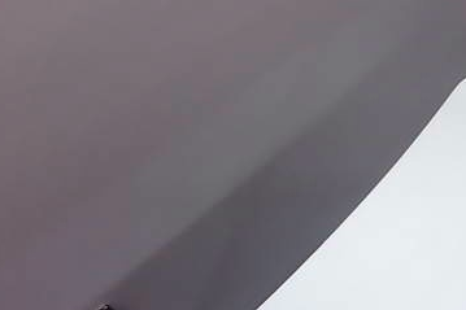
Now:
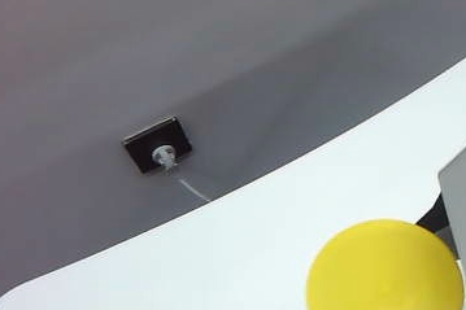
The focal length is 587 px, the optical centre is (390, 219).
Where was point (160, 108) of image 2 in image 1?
[87, 301]
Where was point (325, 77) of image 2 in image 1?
[256, 219]
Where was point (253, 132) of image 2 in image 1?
[196, 293]
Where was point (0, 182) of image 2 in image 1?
out of view
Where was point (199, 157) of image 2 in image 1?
out of view
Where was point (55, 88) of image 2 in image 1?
out of view
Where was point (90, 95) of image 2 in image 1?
out of view
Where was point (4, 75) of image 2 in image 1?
out of view
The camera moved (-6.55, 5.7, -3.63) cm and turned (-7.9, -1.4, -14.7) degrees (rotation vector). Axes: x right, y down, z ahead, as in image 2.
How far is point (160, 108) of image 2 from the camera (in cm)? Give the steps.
Match in image 1: (87, 301)
Lens distortion: small
With the camera's turn undone = (87, 301) rotated by (7.9, 1.4, 14.7) degrees = (105, 143)
Parallax in x = 105 - 160 = -55 px
Pixels from centre = 105 - 390 = -285 px
Depth = (focal length * move right - pixels from centre * move ahead) / parallax = (587 * (-6.55) - (-285) * (-3.63)) / (-55) = (-3844.85 - 1034.55) / (-55) = -4879.4 / (-55) = 88.7 cm
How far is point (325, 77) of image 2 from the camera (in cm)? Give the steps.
Match in image 1: (256, 219)
Lens distortion: small
With the camera's turn undone = (256, 219) rotated by (7.9, 1.4, 14.7) degrees = (284, 106)
Parallax in x = 284 - 325 = -41 px
Pixels from centre = 284 - 390 = -106 px
Depth = (focal length * move right - pixels from centre * move ahead) / parallax = (587 * (-6.55) - (-106) * (-3.63)) / (-41) = (-3844.85 - 384.78) / (-41) = -4229.63 / (-41) = 103.2 cm
